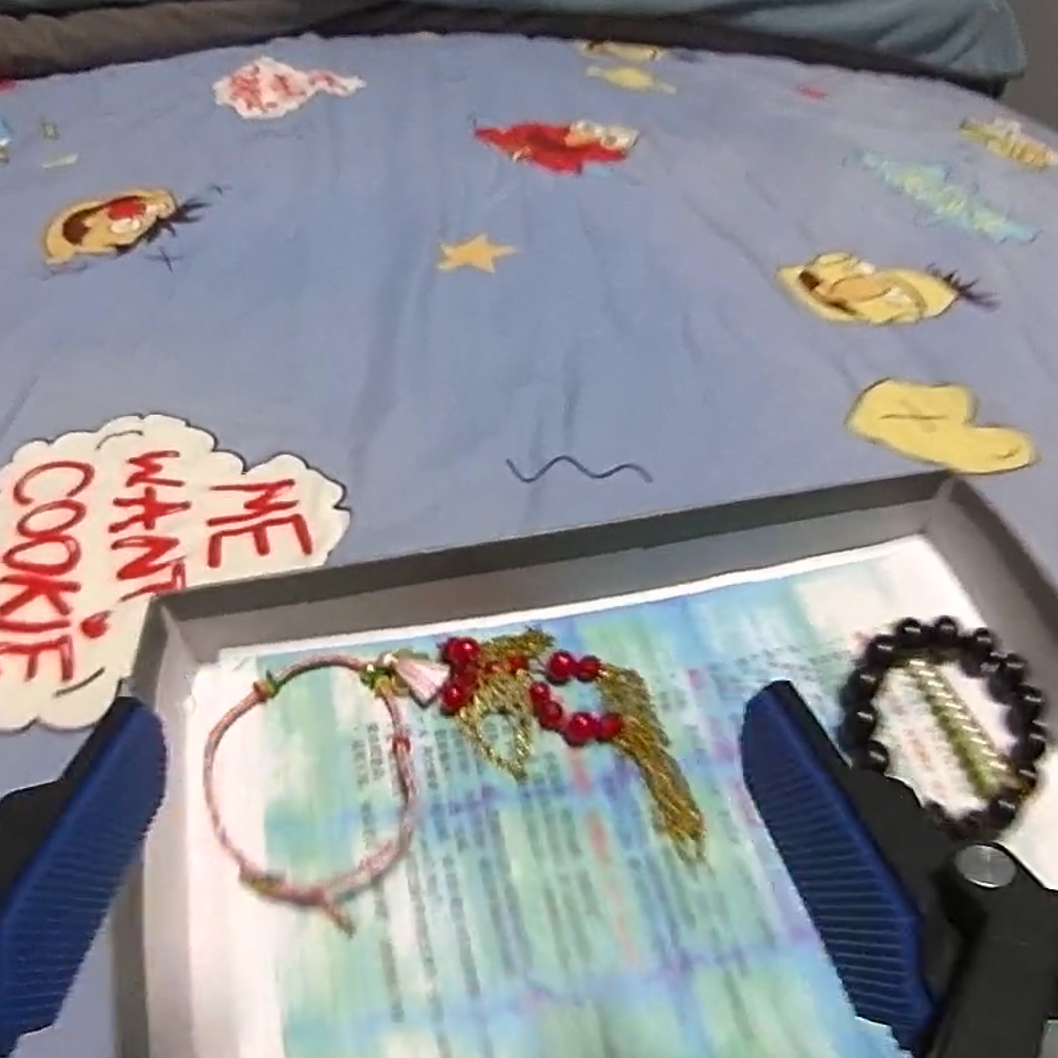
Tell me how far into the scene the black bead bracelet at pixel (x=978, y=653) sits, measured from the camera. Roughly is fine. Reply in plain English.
The photo places the black bead bracelet at pixel (x=978, y=653) at a depth of 24 centimetres.
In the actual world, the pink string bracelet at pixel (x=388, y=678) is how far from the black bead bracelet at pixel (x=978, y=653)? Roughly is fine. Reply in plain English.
The real-world distance between the pink string bracelet at pixel (x=388, y=678) and the black bead bracelet at pixel (x=978, y=653) is approximately 21 centimetres.
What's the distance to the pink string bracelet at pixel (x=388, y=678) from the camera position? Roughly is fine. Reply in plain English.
Relative to the camera, the pink string bracelet at pixel (x=388, y=678) sits at a depth of 26 centimetres.
